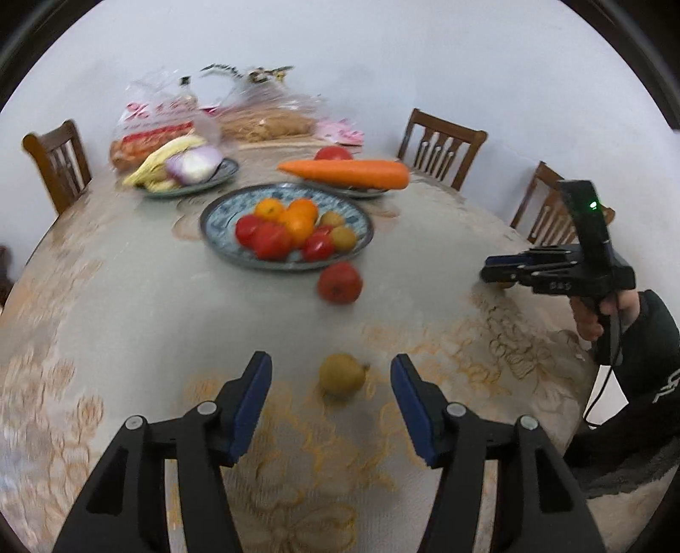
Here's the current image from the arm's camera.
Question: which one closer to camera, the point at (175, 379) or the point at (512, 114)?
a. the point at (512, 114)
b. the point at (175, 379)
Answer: b

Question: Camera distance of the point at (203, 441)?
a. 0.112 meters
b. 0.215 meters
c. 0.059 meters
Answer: c

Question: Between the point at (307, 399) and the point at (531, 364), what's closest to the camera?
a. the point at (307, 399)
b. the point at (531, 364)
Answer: a

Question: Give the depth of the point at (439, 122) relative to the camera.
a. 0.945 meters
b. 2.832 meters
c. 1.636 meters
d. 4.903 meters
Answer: a

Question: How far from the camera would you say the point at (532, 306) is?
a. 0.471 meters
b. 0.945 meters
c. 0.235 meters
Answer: c

